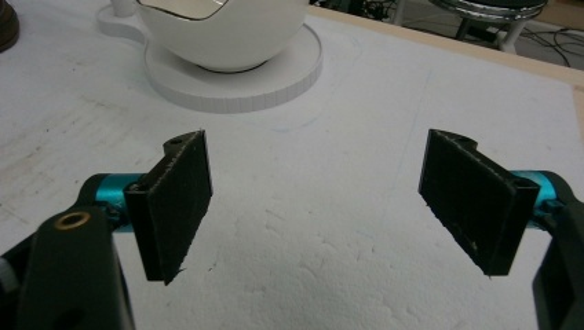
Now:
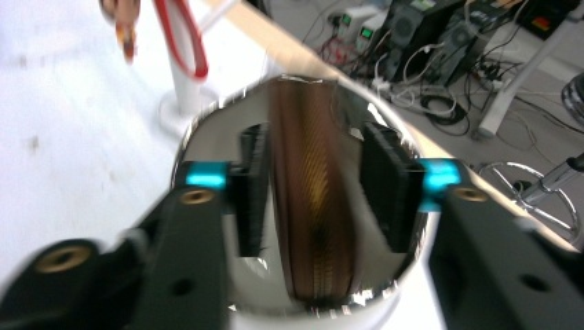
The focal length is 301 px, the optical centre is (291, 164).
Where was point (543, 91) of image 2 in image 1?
[422, 17]
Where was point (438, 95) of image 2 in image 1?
hidden
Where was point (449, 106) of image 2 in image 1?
hidden
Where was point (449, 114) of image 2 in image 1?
hidden
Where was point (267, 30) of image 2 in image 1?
out of view
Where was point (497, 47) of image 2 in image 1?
out of view
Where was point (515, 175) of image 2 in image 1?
hidden
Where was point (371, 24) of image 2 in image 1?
out of view
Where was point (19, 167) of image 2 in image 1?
out of view
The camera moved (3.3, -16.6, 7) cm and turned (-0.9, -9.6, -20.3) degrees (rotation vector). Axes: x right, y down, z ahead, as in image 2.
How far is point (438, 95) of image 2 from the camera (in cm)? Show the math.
Match in image 1: hidden, so can't triangulate
Depth by eye ~ 145.9 cm
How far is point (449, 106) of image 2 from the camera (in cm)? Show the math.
Match in image 1: hidden, so can't triangulate
Depth by eye ~ 142.0 cm
